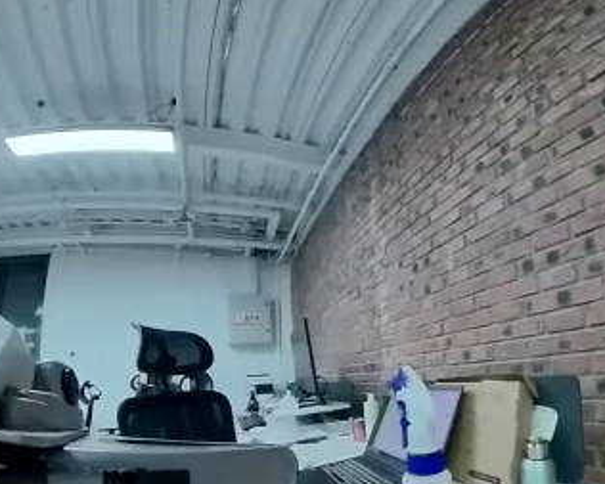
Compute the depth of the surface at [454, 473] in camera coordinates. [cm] 42.4 centimetres.
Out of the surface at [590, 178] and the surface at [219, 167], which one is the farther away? The surface at [219, 167].
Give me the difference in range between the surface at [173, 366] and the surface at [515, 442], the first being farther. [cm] 51.8 centimetres.
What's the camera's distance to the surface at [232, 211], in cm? 280.3 centimetres.
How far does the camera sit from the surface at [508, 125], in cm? 76.9 centimetres.
